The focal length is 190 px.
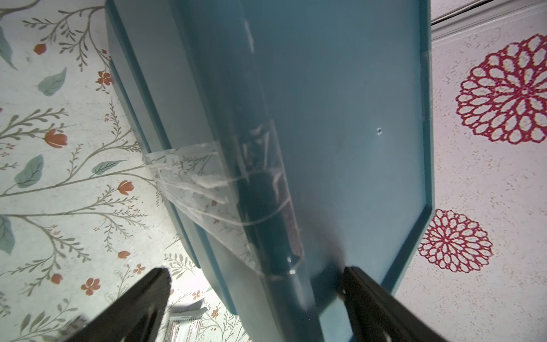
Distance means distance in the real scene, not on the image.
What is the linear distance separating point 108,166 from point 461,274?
33.35 inches

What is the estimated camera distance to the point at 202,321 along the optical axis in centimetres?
28.2

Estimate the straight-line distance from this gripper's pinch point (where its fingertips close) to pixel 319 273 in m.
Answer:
0.03

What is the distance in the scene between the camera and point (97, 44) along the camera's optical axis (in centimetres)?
19.9

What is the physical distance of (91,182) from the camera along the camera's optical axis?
202 mm

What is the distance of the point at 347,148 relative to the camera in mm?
95

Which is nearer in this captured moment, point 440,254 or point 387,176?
point 387,176

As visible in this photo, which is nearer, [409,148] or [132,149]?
[409,148]

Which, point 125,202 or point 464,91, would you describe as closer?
point 125,202

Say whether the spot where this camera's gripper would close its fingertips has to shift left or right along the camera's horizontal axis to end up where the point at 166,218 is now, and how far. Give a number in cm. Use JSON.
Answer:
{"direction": "left", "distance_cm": 12.0}

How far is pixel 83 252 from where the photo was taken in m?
0.20

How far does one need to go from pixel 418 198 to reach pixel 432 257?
2.007 ft

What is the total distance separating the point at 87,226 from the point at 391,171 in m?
0.29

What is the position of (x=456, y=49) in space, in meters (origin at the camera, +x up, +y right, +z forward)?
(0.276, 0.486, 0.472)

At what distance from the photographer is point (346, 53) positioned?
0.09 metres

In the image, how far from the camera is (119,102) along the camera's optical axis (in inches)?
8.32

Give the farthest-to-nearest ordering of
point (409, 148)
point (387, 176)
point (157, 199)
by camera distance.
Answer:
point (157, 199)
point (409, 148)
point (387, 176)

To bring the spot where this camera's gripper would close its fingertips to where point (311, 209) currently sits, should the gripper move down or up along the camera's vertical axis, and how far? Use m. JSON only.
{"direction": "up", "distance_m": 0.034}

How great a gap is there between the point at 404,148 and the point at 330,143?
9.2 cm

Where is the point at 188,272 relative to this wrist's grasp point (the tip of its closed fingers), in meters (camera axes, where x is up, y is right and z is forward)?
(-0.084, -0.100, 0.171)

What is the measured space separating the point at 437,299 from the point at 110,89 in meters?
0.93

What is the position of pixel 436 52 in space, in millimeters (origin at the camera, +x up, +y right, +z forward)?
(288, 465, 501)

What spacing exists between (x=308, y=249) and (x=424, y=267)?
2.510 ft

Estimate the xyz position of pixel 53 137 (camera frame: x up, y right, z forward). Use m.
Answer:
(0.029, -0.200, 0.185)

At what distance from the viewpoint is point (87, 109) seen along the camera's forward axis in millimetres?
198

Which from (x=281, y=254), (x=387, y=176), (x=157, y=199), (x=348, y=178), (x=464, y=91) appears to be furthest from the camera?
(x=464, y=91)

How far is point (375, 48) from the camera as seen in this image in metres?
0.10
